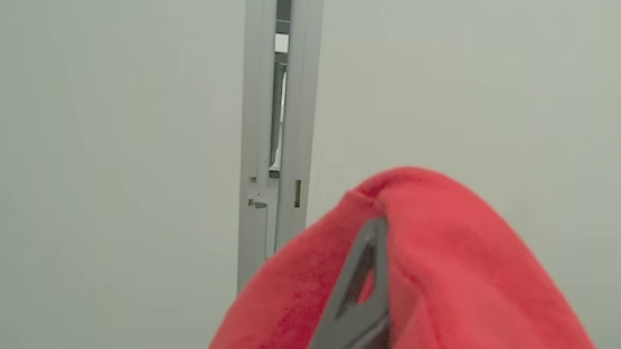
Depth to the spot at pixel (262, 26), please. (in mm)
638 millimeters or so.
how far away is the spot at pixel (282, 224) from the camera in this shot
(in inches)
Close to 27.5 inches.
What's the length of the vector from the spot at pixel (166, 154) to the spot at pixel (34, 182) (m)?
Approximately 0.140 meters.
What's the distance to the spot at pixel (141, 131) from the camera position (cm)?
That's 64.0 centimeters.
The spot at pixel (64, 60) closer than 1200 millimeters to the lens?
yes
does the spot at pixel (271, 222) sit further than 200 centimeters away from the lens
no
